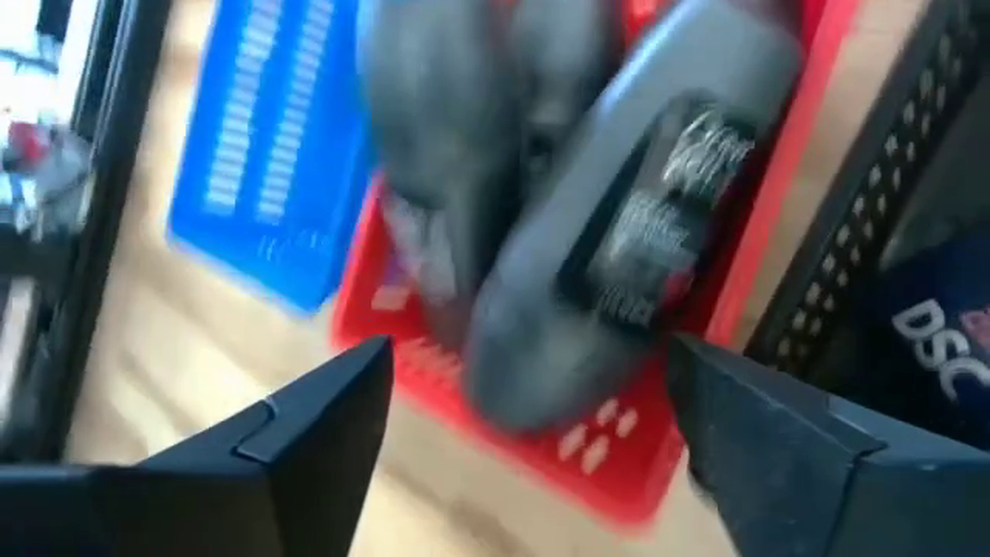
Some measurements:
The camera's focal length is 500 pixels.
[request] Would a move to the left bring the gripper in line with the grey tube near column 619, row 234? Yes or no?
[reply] no
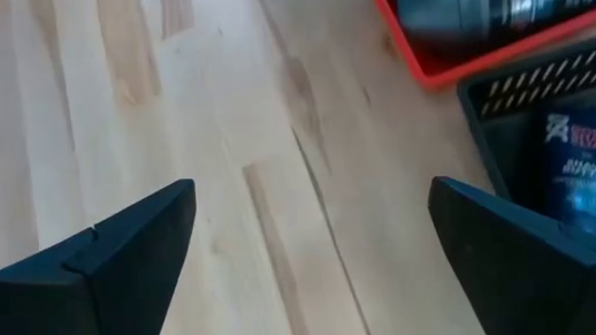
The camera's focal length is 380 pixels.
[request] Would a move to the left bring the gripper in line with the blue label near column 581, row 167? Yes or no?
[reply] no
